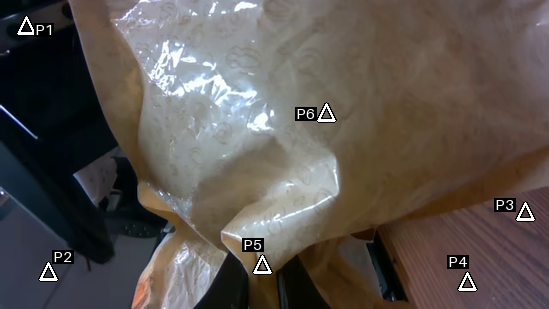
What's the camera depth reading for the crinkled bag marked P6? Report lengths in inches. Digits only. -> 3.3
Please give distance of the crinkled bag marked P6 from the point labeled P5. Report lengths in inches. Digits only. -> 1.9
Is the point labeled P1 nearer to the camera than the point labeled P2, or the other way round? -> point labeled P1
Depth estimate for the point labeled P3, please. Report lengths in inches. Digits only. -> 10.3
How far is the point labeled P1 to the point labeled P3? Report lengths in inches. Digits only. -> 15.1
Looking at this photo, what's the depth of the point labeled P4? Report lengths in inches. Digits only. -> 12.1
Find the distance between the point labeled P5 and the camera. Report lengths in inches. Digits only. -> 3.1
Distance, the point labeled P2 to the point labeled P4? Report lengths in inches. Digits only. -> 135.1
